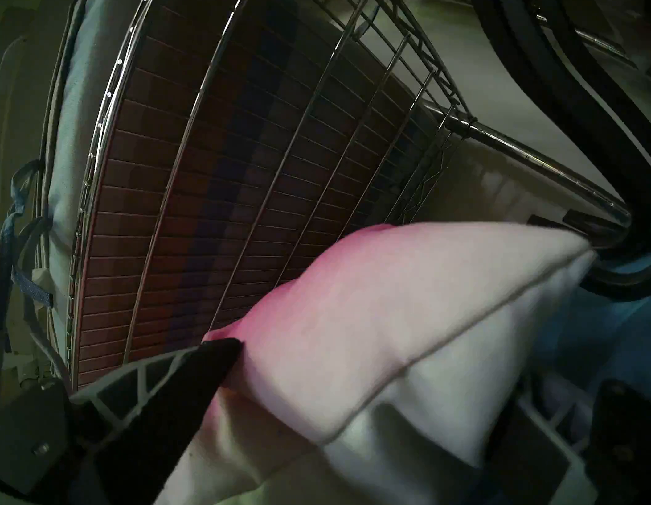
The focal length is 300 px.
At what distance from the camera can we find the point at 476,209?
539 mm

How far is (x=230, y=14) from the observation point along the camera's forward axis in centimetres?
17.8

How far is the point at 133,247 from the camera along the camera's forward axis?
0.23 meters

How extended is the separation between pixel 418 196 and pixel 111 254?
46.8 centimetres

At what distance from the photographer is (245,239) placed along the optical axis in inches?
12.25

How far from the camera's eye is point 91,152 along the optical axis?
6.82 inches

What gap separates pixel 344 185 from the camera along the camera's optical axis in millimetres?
375

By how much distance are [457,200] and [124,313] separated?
552mm

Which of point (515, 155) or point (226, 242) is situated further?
point (515, 155)

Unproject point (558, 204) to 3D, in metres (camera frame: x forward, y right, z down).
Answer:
(0.456, 0.388, -0.084)

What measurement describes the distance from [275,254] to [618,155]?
32.0 centimetres

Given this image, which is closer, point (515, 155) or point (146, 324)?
point (146, 324)

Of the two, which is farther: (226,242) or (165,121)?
(226,242)

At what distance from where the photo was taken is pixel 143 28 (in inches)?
5.42

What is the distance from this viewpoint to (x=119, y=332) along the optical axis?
0.856 feet

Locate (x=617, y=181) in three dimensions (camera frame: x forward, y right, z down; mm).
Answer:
(109, 128, -33)

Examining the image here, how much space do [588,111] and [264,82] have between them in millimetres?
212
